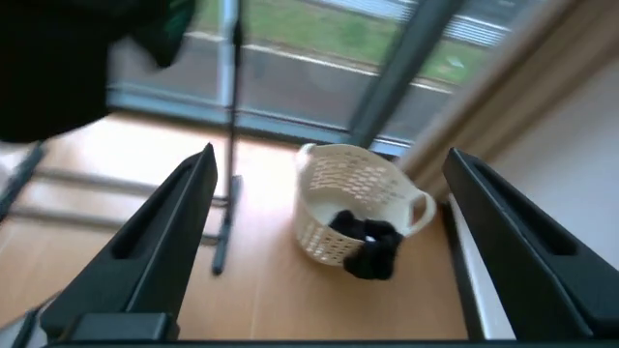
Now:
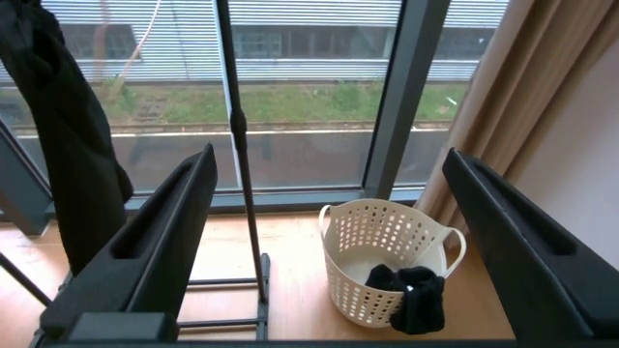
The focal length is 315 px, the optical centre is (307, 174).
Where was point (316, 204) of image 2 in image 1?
[299, 138]
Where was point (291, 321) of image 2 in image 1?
[250, 245]
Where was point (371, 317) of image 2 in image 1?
[327, 256]
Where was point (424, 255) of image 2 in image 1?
[390, 210]
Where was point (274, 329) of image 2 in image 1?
[233, 249]
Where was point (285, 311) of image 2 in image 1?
[247, 234]
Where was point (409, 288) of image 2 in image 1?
[369, 239]
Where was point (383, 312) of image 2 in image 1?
[339, 254]
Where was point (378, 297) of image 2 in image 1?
[338, 240]
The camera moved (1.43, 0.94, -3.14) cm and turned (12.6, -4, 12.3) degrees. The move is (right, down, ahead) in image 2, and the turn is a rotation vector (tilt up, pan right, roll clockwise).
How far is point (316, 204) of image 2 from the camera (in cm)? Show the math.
Match in image 1: (299, 138)
Lens distortion: small
With the camera's turn undone = (299, 138) rotated by (-12.6, 4, -12.3) degrees = (321, 207)
Shift in x = 321 - 316 = 5 px, too small to triangulate
Depth by eye ≈ 144.5 cm
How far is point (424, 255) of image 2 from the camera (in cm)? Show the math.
Match in image 1: (390, 210)
Lens distortion: small
With the camera's turn undone = (390, 210) rotated by (-12.6, 4, -12.3) degrees = (432, 262)
Shift in x = 432 - 424 = 8 px, too small to triangulate
Depth by eye ≈ 102.2 cm
